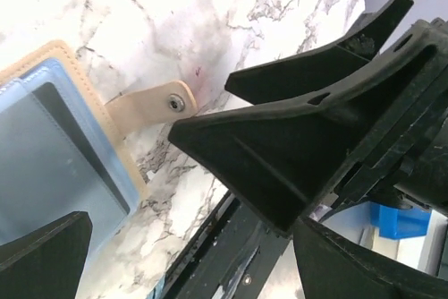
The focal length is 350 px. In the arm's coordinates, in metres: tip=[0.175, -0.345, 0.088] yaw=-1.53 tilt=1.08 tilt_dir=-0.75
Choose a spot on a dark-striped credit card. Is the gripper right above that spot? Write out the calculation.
Dark-striped credit card: pixel (62, 123)
Going straight down, the gripper lands at: (97, 202)
Gap right in the picture ≈ -0.017 m
Gap up in the picture ≈ 0.042 m
Picture right, in the arm's axes = (cos(yaw), sin(yaw)) = (cos(-1.53), sin(-1.53)) = (0.041, -0.999)
Picture up, in the arm's axes = (-sin(yaw), cos(yaw)) = (0.999, 0.041)
Move = gap right × picture right + gap up × picture up = -0.017 × (0.041, -0.999) + 0.042 × (0.999, 0.041) = (0.041, 0.019) m
Goal = tip + move = (0.175, -0.345) + (0.041, 0.019) = (0.216, -0.326) m
Length of the move = √(0.041² + 0.019²) = 0.045 m
Lined up (within 0.02 m)? 0.045 ≥ 0.02, so no
